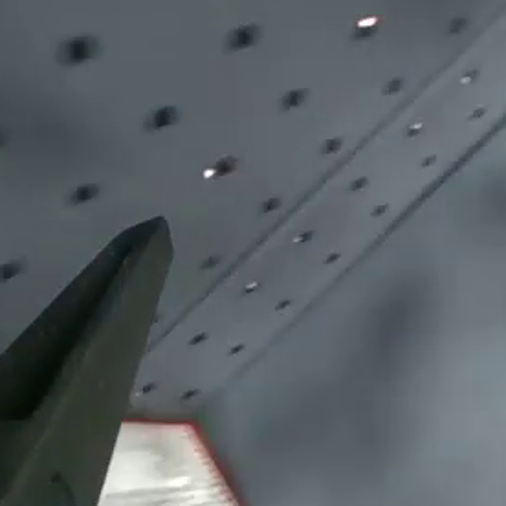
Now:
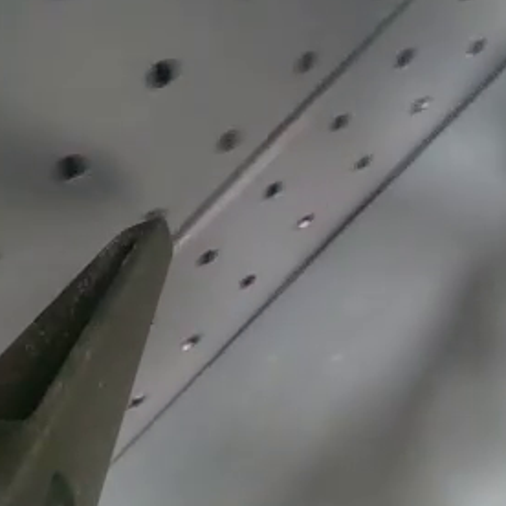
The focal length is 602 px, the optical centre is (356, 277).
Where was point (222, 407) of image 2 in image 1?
[397, 269]
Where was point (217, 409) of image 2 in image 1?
[393, 271]
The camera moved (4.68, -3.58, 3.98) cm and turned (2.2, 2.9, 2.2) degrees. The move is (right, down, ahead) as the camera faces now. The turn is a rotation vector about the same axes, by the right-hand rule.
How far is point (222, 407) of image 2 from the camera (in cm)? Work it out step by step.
In image 1: (397, 269)
Lens distortion: small
Without the rotation = (397, 269) rotated by (-2.2, -2.9, -2.2) degrees = (367, 291)
Disparity in x = 367 - 222 = 145 px
Pixels from centre = 367 - 356 = 11 px
Depth = (focal length * move right - pixels from centre * move ahead) / disparity = (602 * 4.68 - 11 * 3.98) / 145 = (2817.36 - 43.78) / 145 = 2773.58 / 145 = 19.1 cm
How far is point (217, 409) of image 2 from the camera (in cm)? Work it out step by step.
In image 1: (393, 271)
Lens distortion: small
Without the rotation = (393, 271) rotated by (-2.2, -2.9, -2.2) degrees = (363, 293)
Disparity in x = 363 - 217 = 146 px
Pixels from centre = 363 - 356 = 7 px
Depth = (focal length * move right - pixels from centre * move ahead) / disparity = (602 * 4.68 - 7 * 3.98) / 146 = (2817.36 - 27.86) / 146 = 2789.5 / 146 = 19.1 cm
